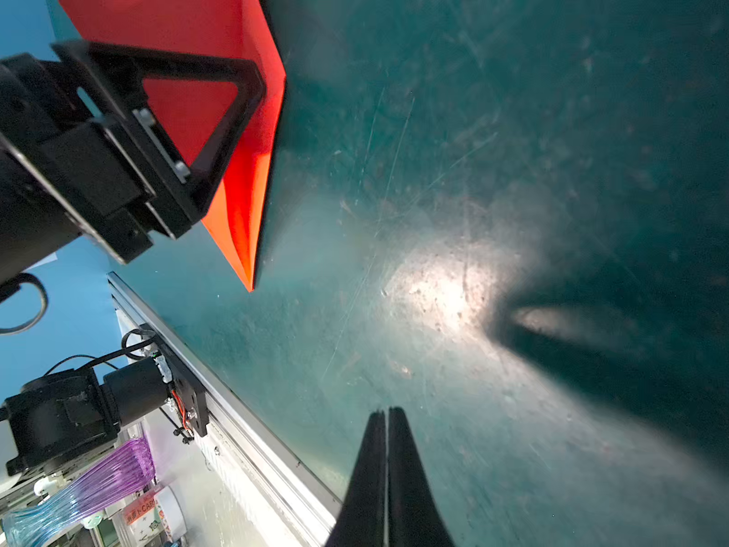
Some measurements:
point <143, 95> distance from viewpoint:
0.11 m
distance between point <712, 182> and point <329, 80>:
0.13 m
point <300, 117> ↔ point <143, 95> distance:
0.06 m
distance between point <716, 419> and point <702, 339>:
0.02 m
estimated depth of point <702, 339>:
0.07 m
point <712, 182> observed depth:
0.07 m
camera-to-point <300, 117> distance:
0.15 m
farthest of point <329, 80> and point <716, 419>:
point <329, 80>
